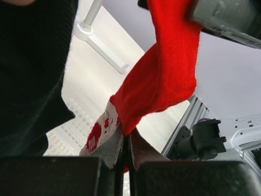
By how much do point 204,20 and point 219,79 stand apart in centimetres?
69.4

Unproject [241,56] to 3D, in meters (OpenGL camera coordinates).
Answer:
(0.383, 0.142, -0.640)

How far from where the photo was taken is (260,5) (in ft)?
0.364

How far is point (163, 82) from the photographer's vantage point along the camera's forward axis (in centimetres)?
10.0

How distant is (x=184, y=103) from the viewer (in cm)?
71.6

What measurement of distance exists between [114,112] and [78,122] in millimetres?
293

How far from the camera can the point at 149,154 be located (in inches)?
3.25

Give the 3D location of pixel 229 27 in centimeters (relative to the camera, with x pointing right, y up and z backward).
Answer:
(5.5, 3.9, -10.3)

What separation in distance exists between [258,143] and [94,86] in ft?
2.242

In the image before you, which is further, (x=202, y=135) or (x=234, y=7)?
(x=202, y=135)

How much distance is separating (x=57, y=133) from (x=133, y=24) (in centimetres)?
56.6

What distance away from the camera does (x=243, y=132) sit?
1.368 feet

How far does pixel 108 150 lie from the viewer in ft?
0.288

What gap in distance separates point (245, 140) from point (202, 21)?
424 mm

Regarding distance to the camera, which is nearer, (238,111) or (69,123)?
(69,123)

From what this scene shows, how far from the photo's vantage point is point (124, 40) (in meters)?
0.697

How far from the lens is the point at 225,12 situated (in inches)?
3.80

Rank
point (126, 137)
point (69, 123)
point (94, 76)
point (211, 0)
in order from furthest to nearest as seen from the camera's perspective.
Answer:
point (94, 76), point (69, 123), point (126, 137), point (211, 0)

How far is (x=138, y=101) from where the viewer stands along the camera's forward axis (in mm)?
115

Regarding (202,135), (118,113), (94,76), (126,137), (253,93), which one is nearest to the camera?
(126,137)

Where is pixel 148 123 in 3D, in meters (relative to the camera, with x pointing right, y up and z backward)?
(0.056, -0.076, -0.555)
